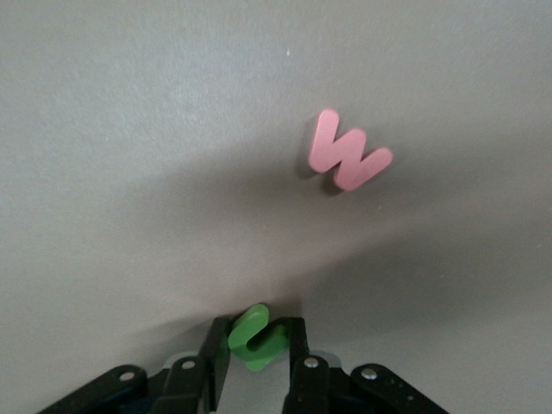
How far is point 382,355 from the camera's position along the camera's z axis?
6.46 inches

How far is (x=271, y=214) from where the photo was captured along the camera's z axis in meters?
0.148

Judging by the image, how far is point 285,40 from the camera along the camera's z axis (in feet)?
0.441

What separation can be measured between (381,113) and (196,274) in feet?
0.354

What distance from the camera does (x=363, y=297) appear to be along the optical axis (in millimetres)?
158

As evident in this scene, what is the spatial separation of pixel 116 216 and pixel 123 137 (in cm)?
3.4

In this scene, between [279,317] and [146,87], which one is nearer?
[146,87]

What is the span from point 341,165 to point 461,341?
0.109 metres

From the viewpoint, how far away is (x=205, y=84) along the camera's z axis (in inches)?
5.36

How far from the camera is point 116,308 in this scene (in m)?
0.153

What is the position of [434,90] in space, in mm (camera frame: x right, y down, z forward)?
(66, -51, 141)

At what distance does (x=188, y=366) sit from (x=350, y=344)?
0.082 m

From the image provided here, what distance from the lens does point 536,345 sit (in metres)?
0.167

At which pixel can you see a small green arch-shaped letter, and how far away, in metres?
(244, 334), 0.151 metres

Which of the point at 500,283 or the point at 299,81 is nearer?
the point at 299,81

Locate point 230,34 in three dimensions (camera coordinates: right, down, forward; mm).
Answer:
(-19, -71, 133)

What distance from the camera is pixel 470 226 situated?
0.153 m
